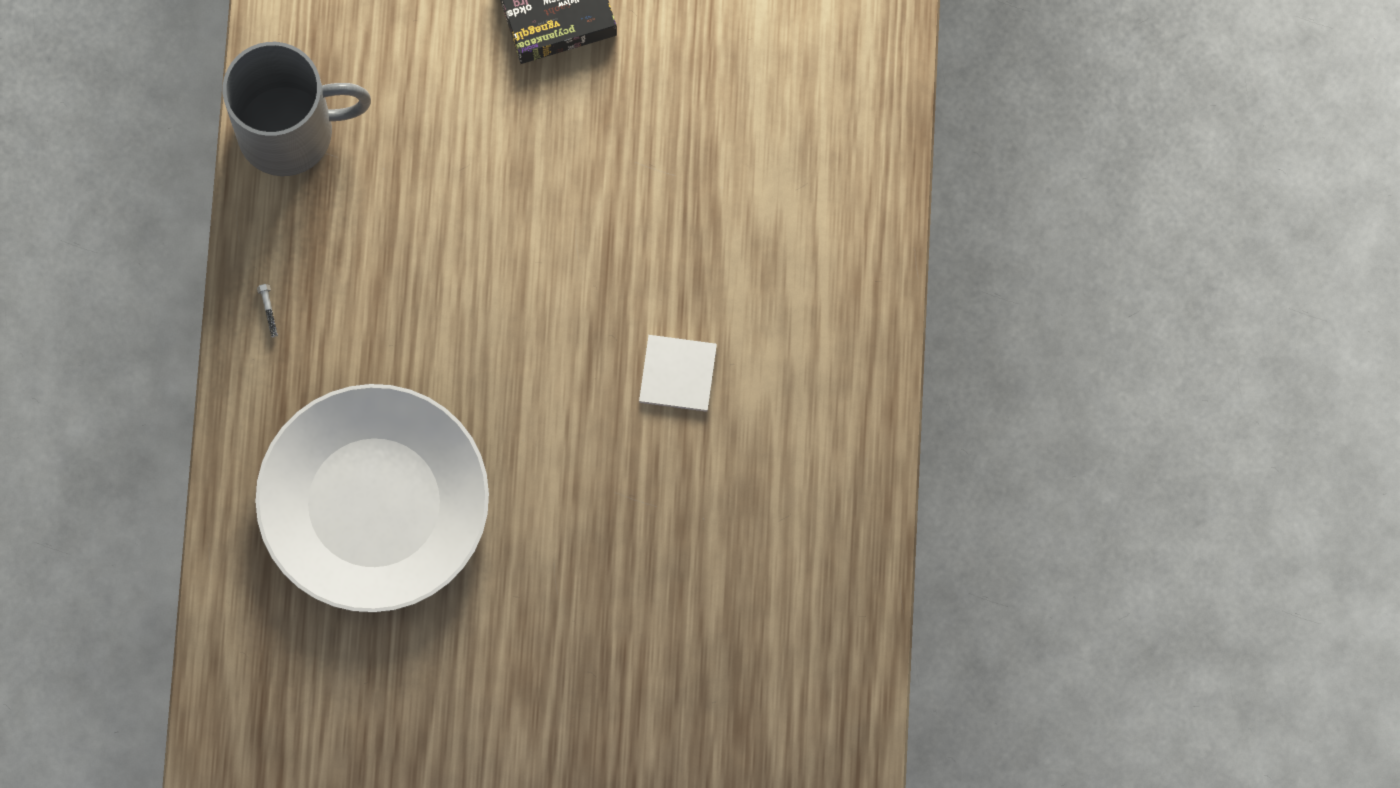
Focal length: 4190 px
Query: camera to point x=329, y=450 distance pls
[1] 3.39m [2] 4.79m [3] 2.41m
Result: 1
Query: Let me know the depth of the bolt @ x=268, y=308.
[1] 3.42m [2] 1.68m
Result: 1
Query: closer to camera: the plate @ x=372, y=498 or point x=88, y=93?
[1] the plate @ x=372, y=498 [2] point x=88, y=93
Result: 1
